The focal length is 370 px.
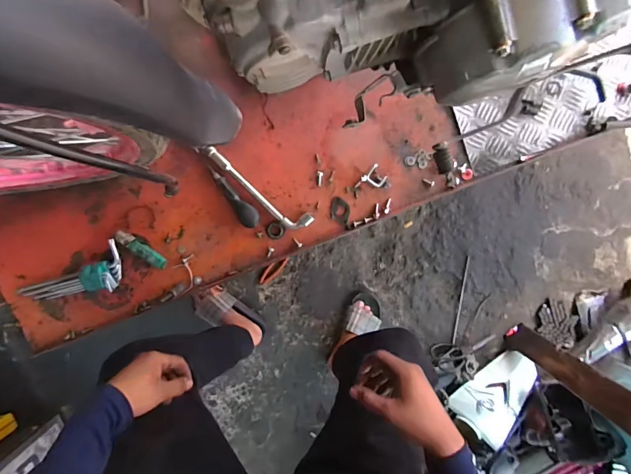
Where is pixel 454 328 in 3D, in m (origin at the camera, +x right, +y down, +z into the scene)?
(0.430, 0.283, 1.136)

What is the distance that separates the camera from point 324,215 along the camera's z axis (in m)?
0.672

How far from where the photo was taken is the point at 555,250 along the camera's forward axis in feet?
3.613

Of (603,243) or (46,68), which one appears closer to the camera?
(46,68)

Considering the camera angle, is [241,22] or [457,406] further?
[457,406]

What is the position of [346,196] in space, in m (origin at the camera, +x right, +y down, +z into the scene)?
(0.057, -0.074, 0.674)

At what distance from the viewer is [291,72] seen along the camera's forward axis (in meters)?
0.326

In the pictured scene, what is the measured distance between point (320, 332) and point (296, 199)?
0.598 m

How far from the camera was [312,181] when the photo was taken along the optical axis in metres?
0.663

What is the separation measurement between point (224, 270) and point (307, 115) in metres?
0.322

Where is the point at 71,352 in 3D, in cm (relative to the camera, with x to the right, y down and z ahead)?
(-77.2, 36.6, 116.1)

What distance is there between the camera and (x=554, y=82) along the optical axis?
640mm

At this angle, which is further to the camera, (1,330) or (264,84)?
(1,330)

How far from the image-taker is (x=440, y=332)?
114.2cm

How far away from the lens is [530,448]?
1.084 meters

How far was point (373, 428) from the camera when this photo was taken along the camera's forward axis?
1.913 feet

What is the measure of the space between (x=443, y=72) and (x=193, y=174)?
0.464m

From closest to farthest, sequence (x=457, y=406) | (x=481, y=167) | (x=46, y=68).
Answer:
(x=46, y=68)
(x=481, y=167)
(x=457, y=406)

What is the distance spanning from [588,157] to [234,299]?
1111 millimetres

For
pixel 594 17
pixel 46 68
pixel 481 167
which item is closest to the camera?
pixel 46 68

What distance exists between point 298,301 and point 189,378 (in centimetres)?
60.2

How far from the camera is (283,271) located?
1121mm

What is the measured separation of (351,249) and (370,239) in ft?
0.217
